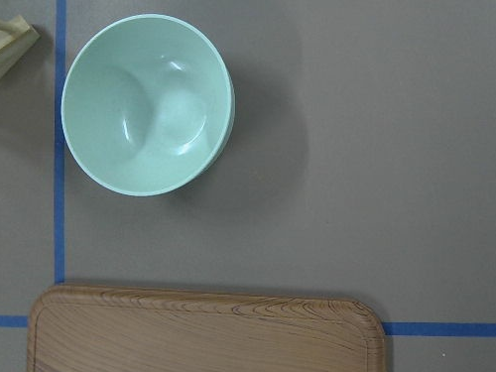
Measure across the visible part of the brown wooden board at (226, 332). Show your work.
Physical size ≈ 29.4 cm
Opposite edges: (29, 332), (382, 332)
Size in the image = 382 − 29 = 353 px
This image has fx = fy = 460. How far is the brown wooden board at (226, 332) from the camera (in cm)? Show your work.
Distance from the camera = focal length × physical size ÷ size in the image = 460 × 29.4 ÷ 353 = 38.3 cm
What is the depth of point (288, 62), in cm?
38.2
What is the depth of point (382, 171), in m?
0.363
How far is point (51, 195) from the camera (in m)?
0.404
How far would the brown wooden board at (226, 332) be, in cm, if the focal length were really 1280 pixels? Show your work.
Distance from the camera = focal length × physical size ÷ size in the image = 1280 × 29.4 ÷ 353 = 106.6 cm
